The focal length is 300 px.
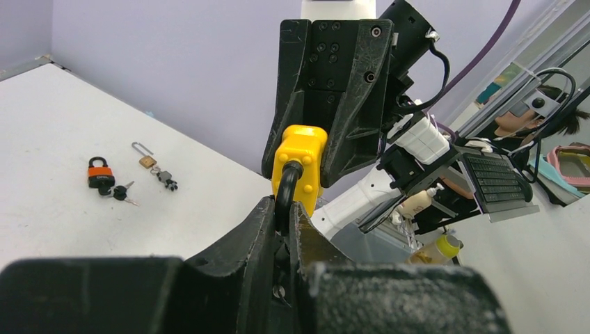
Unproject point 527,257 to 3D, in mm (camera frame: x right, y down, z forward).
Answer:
(1670, 615, 2119)

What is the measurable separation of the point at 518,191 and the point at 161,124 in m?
1.01

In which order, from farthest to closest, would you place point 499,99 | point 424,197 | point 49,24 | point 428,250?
point 424,197
point 428,250
point 49,24
point 499,99

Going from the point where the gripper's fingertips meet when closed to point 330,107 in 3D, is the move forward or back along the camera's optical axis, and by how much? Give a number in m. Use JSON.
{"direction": "forward", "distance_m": 0.085}

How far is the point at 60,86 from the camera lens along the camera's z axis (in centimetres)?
73.8

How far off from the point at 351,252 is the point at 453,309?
89.0 cm

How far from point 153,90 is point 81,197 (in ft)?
1.24

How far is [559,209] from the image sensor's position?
2.08 m

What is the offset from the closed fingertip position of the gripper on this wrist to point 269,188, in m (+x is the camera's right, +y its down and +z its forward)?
(-0.064, 0.034, 0.731)

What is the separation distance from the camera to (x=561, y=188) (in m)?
2.08

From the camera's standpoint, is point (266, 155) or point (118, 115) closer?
point (266, 155)

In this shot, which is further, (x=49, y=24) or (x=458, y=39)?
(x=49, y=24)

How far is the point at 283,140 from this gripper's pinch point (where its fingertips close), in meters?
0.05

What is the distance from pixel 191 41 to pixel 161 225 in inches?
17.94

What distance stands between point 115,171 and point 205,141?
297mm

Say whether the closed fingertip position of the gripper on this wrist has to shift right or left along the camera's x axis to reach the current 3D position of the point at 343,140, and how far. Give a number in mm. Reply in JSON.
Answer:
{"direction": "right", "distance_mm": 36}

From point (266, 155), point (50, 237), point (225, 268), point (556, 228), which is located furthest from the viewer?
point (556, 228)

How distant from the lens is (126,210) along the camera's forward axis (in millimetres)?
611

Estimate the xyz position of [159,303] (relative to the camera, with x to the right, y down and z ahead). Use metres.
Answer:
(-0.014, 0.014, 0.031)

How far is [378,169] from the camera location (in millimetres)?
588

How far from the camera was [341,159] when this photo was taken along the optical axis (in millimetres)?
194

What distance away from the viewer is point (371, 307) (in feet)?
0.10

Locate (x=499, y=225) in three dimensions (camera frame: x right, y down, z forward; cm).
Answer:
(167.1, 44.0, 241.1)

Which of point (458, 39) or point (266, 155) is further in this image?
point (458, 39)

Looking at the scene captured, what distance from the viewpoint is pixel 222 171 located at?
83.1 centimetres

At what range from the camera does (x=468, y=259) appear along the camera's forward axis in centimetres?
252.3

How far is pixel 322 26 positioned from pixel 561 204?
2641 millimetres
